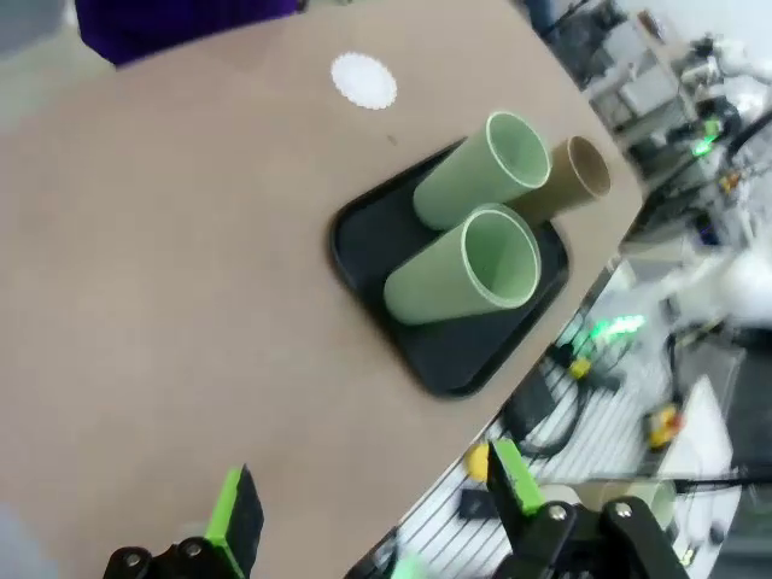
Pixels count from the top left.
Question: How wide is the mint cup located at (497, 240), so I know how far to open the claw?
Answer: roughly 3.1 inches

